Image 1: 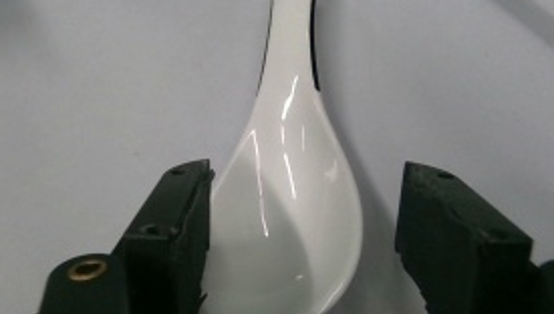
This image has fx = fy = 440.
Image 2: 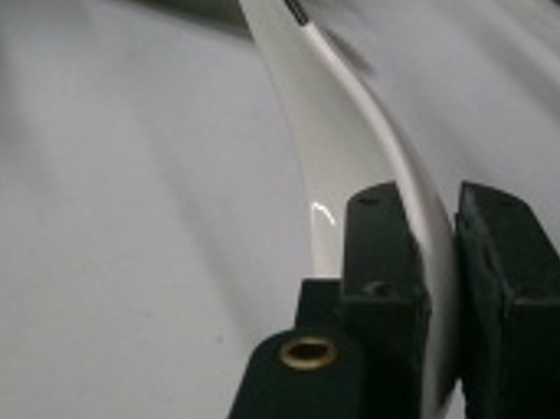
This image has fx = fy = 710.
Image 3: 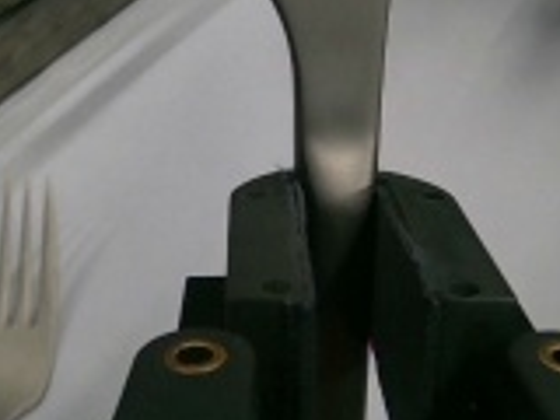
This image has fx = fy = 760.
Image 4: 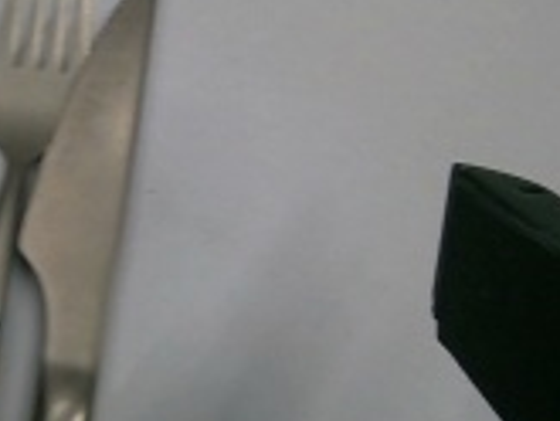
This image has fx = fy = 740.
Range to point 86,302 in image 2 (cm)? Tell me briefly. About 20.2 cm from the camera.
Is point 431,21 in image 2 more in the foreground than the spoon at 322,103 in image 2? No.
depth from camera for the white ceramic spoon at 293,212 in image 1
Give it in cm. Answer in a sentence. It's 9.3 cm away.
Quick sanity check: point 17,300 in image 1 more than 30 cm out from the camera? No.
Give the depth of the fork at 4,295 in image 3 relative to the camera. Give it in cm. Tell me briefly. Roughly 20.4 cm from the viewpoint.
